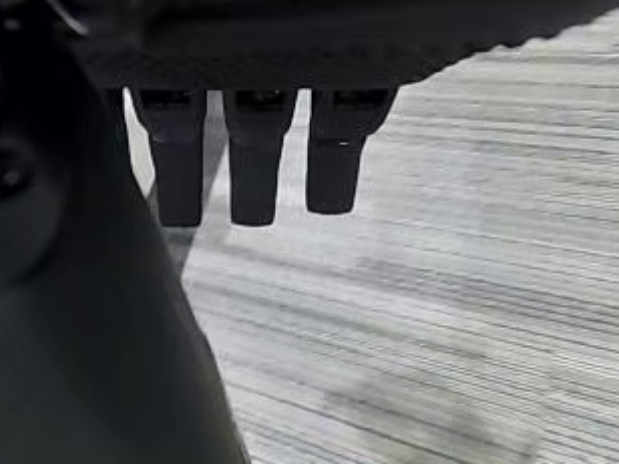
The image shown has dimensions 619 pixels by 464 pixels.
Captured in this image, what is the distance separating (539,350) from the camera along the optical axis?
2.074 feet

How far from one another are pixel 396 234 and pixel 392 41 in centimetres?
63.3

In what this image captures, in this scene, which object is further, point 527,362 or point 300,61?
point 527,362

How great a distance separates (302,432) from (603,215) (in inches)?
14.56

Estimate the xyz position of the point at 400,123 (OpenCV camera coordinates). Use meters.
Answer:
(0.102, -0.127, 0.738)

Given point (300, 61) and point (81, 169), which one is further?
point (300, 61)

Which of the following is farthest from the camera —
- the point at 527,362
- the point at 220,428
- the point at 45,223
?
the point at 527,362

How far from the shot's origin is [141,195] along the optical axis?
6.2 centimetres

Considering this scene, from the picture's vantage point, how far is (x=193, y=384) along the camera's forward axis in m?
0.069

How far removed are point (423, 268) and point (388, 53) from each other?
0.616 m

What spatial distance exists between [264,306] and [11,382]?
2.179ft

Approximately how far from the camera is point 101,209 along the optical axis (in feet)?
0.180

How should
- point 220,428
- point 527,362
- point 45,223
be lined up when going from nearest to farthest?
point 45,223 < point 220,428 < point 527,362

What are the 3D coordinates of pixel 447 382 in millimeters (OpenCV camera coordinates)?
(131, 148, 639)

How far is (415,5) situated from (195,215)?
11.8 centimetres

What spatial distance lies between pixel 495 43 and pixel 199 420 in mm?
55

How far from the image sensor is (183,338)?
0.068 metres

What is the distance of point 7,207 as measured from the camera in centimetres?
4.7

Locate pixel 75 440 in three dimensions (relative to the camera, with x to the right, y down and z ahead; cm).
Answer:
(-2.3, 2.1, 5.8)

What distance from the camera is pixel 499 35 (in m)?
0.073

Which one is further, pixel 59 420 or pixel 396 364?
pixel 396 364

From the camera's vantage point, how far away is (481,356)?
64.1cm

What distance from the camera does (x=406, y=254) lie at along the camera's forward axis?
27.16 inches
